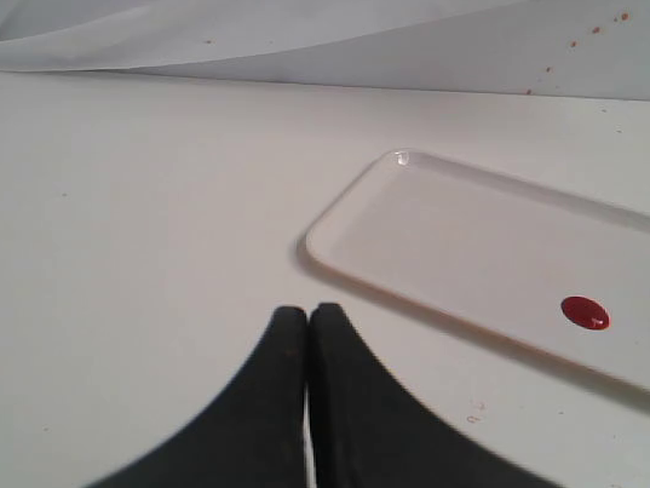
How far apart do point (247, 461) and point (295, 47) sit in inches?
23.48

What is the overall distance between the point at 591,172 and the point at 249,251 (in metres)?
0.31

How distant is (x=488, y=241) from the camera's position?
437 millimetres

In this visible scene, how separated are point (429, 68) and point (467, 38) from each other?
1.91 inches

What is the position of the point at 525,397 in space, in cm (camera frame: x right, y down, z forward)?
(10.7, 8.2, 33.0)

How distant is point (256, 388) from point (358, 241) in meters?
0.34

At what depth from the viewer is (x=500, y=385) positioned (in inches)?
13.20

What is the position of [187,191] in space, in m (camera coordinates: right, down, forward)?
(-0.110, -0.042, 0.470)

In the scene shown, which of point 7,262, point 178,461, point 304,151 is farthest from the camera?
point 304,151

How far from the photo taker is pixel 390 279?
398 mm

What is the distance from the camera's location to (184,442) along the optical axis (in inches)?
2.92

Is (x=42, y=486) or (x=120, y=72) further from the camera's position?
(x=120, y=72)

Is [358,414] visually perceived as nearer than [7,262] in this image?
Yes

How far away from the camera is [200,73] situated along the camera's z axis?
64.5 cm

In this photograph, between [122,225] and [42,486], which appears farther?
[122,225]

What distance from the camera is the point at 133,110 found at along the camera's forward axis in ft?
1.90

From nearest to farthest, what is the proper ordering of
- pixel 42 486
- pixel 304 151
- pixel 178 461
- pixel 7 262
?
pixel 178 461 < pixel 42 486 < pixel 7 262 < pixel 304 151

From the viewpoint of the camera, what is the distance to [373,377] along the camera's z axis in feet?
0.31

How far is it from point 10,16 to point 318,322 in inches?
25.38

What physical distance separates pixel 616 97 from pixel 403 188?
0.32m

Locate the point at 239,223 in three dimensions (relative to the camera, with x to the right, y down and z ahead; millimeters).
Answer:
(-64, -15, 440)

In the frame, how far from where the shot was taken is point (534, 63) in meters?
0.62

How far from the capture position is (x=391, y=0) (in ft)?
1.90
